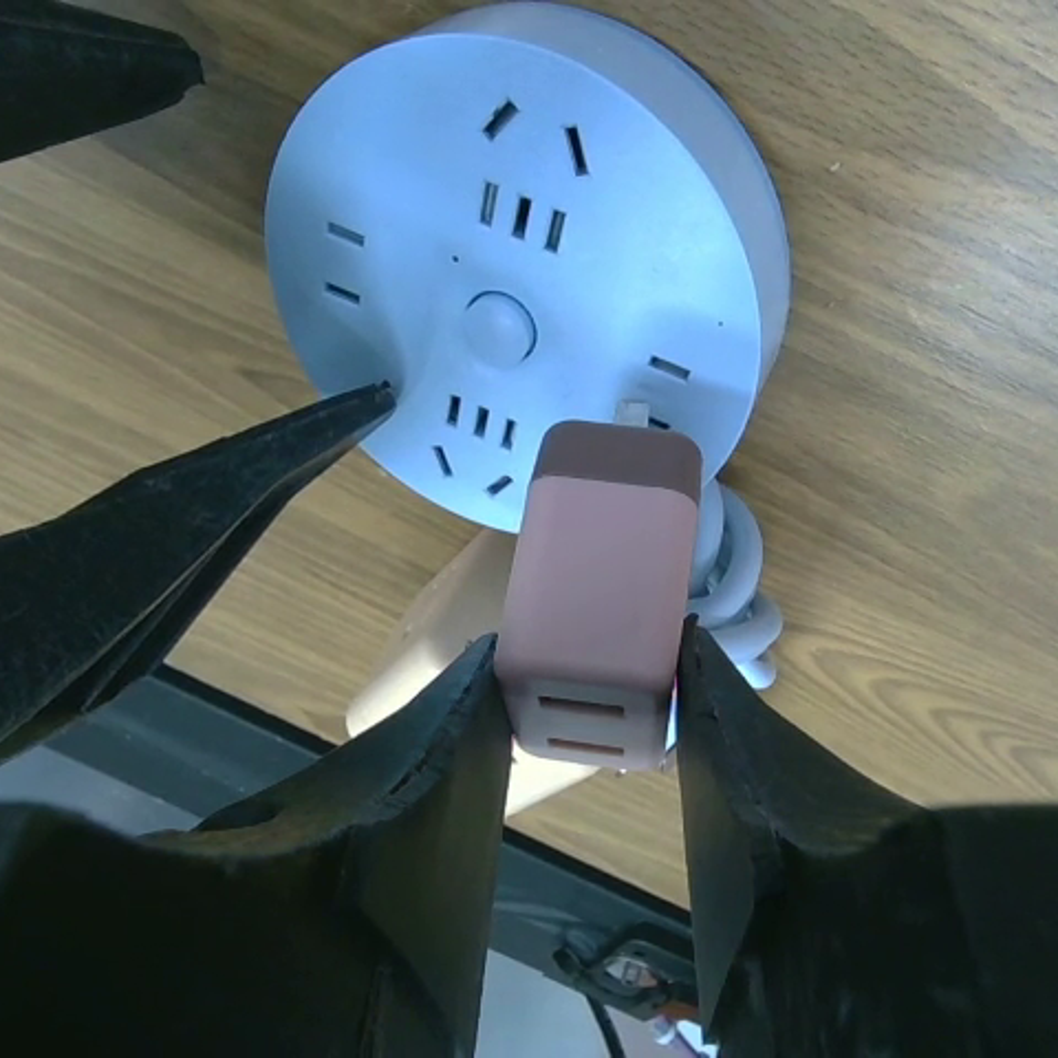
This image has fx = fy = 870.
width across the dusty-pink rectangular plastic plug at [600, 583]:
2.5 cm
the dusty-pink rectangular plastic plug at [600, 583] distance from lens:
12.6 cm
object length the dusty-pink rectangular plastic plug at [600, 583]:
5.4 cm
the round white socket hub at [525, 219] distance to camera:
15.3 cm
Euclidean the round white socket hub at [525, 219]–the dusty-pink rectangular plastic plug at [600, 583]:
7.0 cm
